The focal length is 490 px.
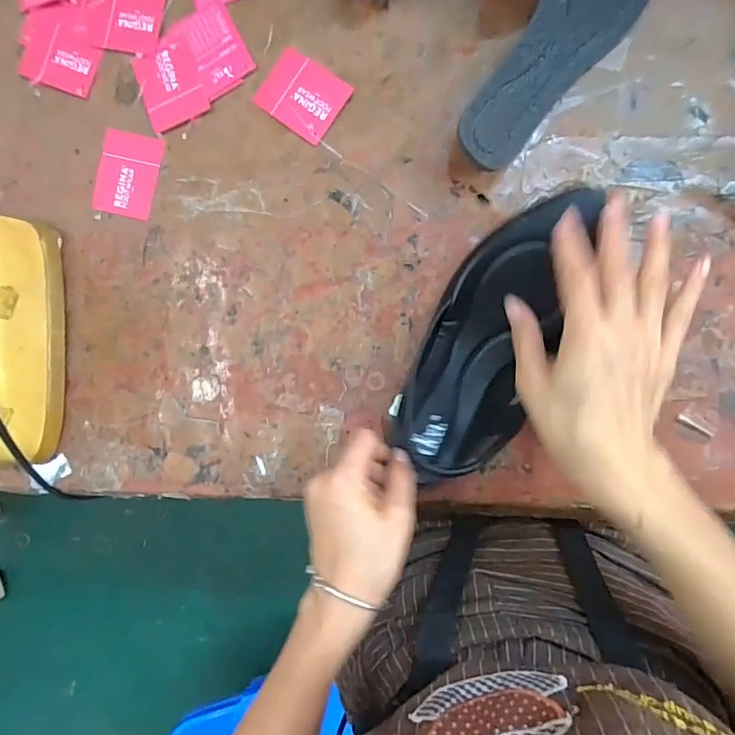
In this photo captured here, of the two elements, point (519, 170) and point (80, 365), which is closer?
point (519, 170)

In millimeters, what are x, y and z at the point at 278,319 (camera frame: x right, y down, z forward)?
(-76, -41, 420)

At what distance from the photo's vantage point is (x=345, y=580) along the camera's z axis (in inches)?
12.68

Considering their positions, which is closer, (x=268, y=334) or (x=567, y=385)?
(x=567, y=385)

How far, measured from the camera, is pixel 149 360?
1.427 ft

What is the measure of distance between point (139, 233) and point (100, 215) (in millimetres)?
40

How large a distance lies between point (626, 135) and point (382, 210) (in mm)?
197

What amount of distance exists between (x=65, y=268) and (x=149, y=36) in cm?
21.8

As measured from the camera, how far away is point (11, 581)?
127.9 cm

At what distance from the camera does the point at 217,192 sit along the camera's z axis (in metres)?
0.43

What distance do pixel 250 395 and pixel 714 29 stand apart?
18.21 inches

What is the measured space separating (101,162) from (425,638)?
0.48 meters

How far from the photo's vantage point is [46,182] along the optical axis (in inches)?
17.60

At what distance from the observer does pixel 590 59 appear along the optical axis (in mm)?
378

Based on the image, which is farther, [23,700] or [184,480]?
[23,700]

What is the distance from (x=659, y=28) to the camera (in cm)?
37.8

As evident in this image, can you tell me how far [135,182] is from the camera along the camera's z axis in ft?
1.43

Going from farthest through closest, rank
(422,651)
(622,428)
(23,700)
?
(23,700) > (422,651) > (622,428)

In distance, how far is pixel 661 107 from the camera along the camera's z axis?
377 mm

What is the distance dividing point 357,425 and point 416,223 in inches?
6.79

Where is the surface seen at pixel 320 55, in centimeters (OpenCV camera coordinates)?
(-3.9, -26.0, 41.0)

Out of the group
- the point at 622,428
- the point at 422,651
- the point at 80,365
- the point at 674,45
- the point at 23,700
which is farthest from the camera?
the point at 23,700

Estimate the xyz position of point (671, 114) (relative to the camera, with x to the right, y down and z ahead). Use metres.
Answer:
(0.233, -0.193, 0.375)
